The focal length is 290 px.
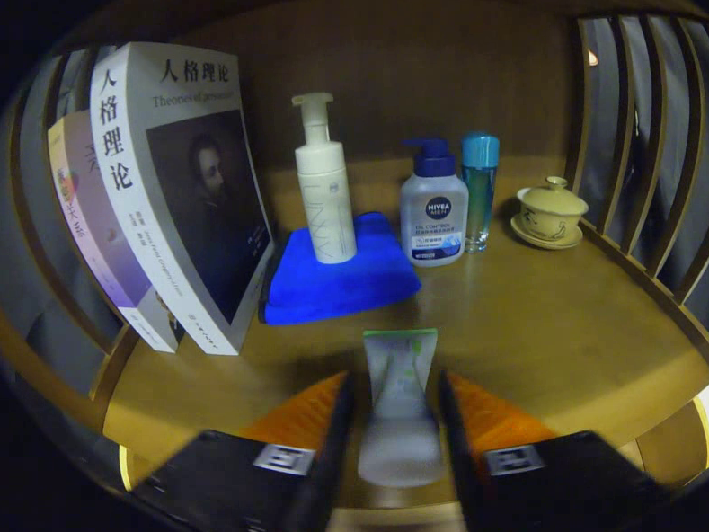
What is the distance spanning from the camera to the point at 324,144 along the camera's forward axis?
8.85 inches

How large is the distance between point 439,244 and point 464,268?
0.042 m

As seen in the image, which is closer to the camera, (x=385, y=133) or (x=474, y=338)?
(x=474, y=338)

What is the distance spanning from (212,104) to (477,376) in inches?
12.58

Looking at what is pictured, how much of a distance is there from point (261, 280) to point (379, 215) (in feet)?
0.535

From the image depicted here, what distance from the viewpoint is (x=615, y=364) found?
144 millimetres

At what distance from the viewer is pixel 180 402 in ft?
0.600

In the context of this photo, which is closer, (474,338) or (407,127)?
(474,338)

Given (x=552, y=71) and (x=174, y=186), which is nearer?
(x=174, y=186)

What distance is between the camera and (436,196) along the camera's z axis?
22.9 centimetres

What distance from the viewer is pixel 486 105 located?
0.261 m

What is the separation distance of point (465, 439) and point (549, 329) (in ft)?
0.527

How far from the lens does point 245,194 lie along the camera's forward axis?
0.273 m

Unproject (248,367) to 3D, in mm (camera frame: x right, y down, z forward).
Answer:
(-87, 90, 211)

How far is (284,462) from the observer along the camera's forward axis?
0.219 ft

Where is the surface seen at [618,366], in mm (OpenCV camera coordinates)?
(193, 91, 141)

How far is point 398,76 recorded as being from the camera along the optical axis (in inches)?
9.81

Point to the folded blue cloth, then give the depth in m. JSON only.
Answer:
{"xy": [339, 270], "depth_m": 0.260}

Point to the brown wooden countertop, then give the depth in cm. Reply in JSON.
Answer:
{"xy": [559, 338], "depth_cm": 18.2}
